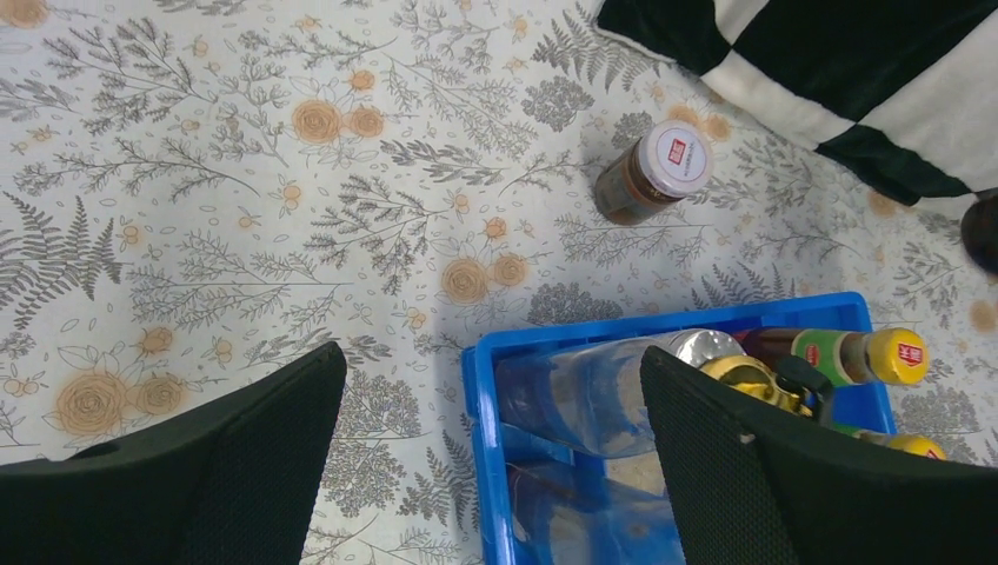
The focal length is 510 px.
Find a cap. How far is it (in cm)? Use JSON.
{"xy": [896, 347], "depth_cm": 28.7}
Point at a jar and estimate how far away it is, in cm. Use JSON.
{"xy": [659, 171], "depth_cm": 38.7}
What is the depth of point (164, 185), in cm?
38.3
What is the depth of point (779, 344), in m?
0.36
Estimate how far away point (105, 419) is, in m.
0.35
